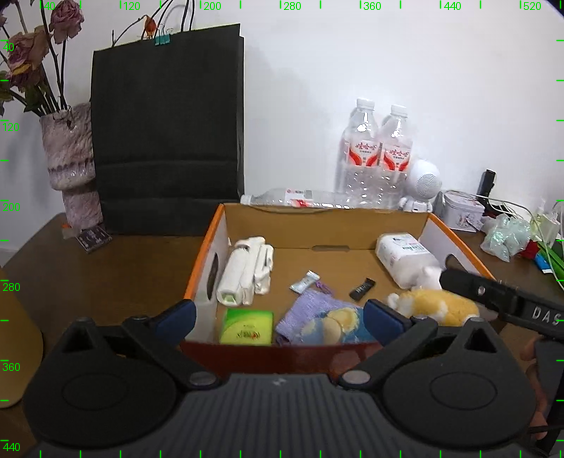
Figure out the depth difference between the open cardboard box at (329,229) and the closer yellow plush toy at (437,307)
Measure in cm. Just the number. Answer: 17.2
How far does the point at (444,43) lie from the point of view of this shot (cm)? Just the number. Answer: 34.7
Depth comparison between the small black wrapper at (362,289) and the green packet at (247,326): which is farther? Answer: small black wrapper
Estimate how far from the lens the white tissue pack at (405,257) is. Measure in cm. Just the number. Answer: 31.6
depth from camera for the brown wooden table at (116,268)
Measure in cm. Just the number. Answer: 33.1
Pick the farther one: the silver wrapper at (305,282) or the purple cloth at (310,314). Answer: silver wrapper
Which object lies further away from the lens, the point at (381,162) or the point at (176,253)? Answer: point at (381,162)
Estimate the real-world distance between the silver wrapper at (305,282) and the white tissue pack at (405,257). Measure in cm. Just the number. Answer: 13.6
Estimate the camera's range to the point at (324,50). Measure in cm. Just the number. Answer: 37.6
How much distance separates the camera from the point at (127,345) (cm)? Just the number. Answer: 7.8
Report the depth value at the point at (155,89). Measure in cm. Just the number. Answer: 30.5
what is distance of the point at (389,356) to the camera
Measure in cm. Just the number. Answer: 6.6
